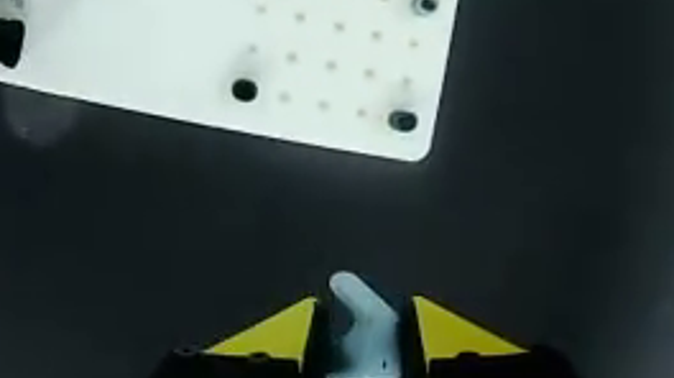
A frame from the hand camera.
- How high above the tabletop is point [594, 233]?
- Its height is 0 mm.
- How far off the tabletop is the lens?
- The camera is at 268 mm.
